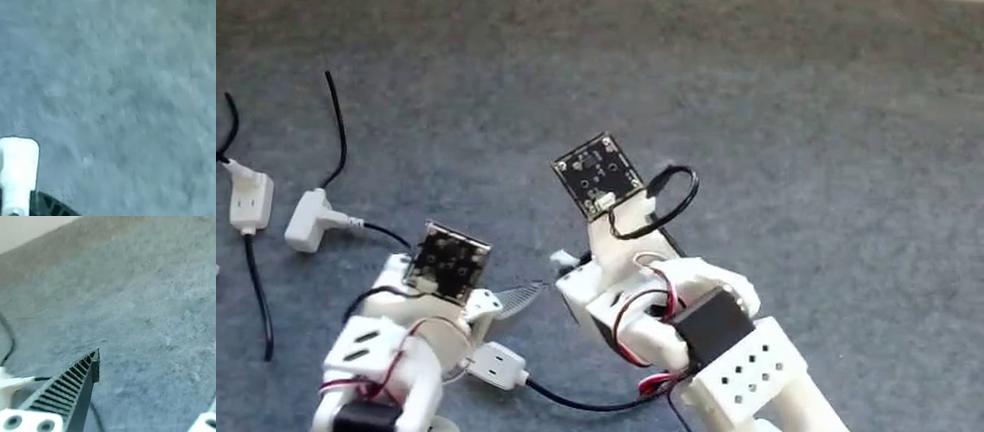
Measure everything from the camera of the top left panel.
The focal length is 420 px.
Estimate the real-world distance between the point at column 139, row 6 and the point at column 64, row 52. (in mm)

54

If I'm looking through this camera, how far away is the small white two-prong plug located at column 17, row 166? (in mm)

130

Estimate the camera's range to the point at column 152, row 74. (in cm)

25.1

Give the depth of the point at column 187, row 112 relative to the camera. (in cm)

24.8

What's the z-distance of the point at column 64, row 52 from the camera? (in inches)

9.8

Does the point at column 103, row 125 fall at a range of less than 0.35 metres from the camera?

Yes

